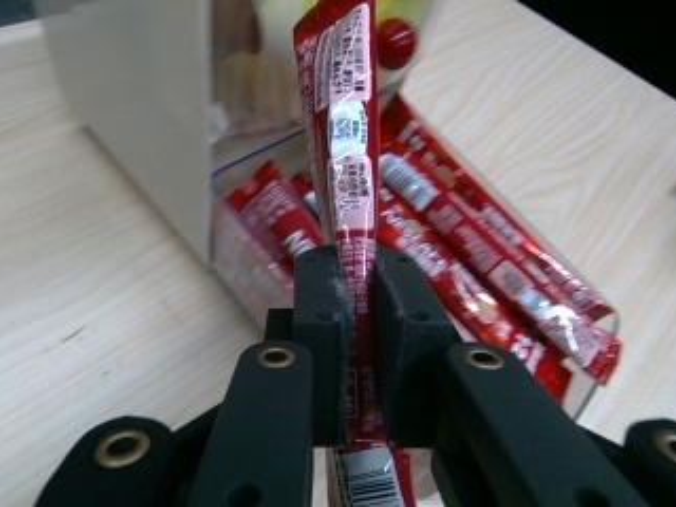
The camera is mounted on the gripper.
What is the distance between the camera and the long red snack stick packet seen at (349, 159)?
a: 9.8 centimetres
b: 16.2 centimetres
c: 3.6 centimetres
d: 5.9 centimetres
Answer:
a
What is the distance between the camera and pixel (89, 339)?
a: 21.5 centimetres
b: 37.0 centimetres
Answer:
a
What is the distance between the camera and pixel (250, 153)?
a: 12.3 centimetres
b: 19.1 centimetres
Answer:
b
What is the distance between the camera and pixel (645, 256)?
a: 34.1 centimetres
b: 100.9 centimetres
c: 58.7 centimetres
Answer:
a
